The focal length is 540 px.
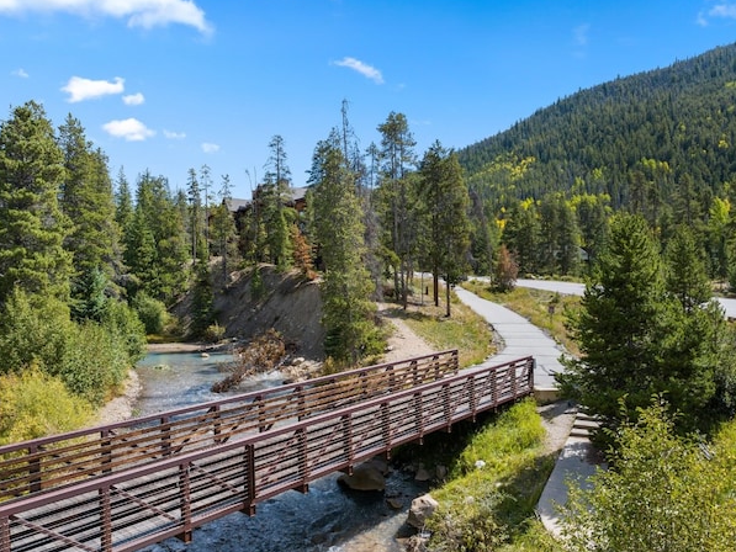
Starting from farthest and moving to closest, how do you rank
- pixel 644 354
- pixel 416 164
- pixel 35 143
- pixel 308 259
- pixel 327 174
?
1. pixel 308 259
2. pixel 416 164
3. pixel 327 174
4. pixel 35 143
5. pixel 644 354

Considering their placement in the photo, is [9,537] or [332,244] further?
[332,244]

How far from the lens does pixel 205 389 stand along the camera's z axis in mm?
31343

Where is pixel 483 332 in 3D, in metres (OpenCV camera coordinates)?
(7.42, 3.60, 34.71)

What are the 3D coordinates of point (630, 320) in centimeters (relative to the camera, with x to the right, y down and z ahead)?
(706, 121, 1460)

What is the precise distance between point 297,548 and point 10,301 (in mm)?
17711

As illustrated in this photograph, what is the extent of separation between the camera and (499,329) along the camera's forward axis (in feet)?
116

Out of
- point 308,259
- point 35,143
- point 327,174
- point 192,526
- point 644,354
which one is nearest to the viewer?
point 192,526

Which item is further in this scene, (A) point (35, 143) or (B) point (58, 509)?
(A) point (35, 143)

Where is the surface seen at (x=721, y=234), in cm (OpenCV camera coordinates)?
(4647, -542, 7156)

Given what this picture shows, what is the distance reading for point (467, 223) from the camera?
1580 inches

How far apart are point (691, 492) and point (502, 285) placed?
168 feet

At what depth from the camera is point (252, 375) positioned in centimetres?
3494

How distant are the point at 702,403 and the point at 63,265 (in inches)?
1202

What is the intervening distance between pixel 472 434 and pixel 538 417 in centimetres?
233

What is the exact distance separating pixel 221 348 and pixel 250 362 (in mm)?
12287

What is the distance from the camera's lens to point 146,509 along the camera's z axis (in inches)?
394

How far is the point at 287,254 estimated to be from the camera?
5449 cm

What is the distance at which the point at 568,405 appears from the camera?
19.4 meters

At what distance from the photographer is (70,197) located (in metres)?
39.7

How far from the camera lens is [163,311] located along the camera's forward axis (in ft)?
179

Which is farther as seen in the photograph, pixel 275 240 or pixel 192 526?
pixel 275 240

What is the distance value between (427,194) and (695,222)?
5335 cm
